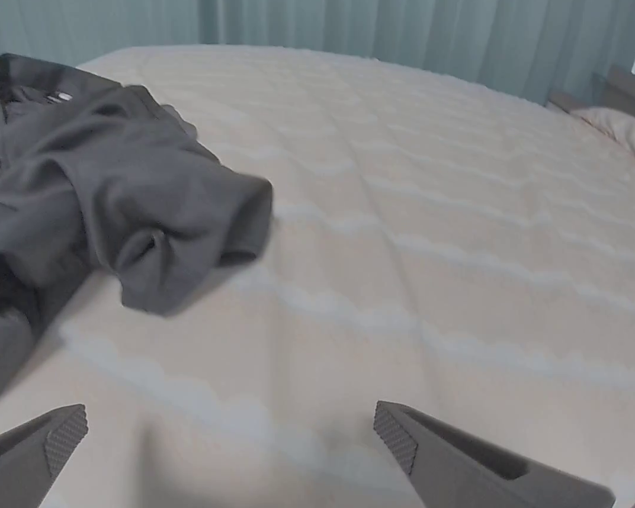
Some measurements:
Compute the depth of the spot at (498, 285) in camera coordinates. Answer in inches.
roughly 8.2 in
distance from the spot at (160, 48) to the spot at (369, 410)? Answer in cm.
roughly 109.0 cm
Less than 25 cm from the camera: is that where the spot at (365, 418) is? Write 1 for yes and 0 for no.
1
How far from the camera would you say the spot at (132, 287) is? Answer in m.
roughly 0.144 m
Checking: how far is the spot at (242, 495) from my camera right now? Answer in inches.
roughly 3.8 in
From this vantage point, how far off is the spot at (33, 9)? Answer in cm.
roughly 86.4 cm
